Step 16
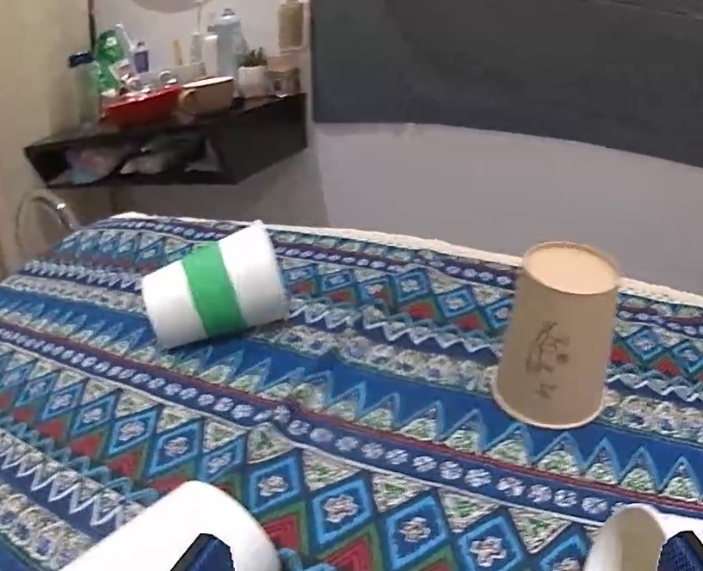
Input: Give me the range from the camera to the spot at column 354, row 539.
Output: About 21.5 centimeters.
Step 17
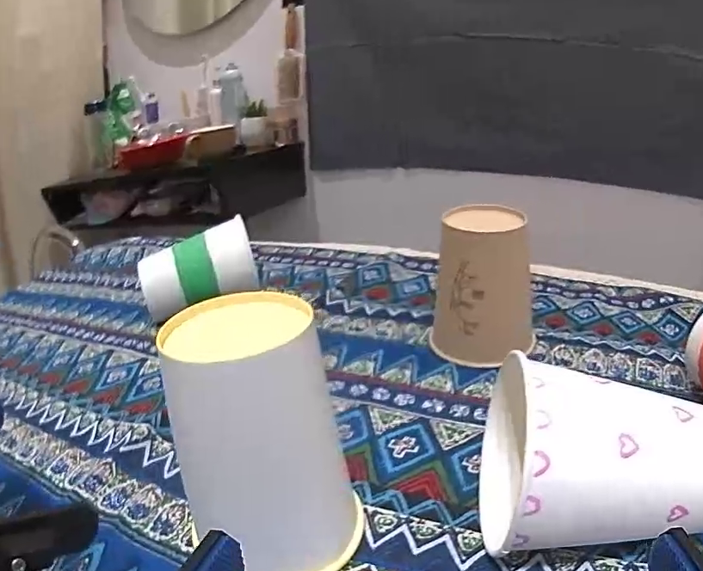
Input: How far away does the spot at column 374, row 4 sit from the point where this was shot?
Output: About 109.3 centimeters.
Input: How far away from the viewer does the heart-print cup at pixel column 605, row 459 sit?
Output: About 14.7 centimeters.
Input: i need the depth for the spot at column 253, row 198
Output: About 112.9 centimeters.
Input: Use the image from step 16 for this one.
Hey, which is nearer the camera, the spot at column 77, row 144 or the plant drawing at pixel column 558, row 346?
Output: The plant drawing at pixel column 558, row 346.
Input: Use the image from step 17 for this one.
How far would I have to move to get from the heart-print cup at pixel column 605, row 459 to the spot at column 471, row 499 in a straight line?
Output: About 7.7 centimeters.
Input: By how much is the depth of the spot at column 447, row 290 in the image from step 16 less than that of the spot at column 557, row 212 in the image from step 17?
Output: 65.5 centimeters.
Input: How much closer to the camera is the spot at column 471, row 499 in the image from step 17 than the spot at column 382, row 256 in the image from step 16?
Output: 27.1 centimeters.
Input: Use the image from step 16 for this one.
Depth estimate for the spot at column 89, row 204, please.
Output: About 128.2 centimeters.
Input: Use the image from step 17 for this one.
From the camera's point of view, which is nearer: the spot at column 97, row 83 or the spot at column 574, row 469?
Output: The spot at column 574, row 469.
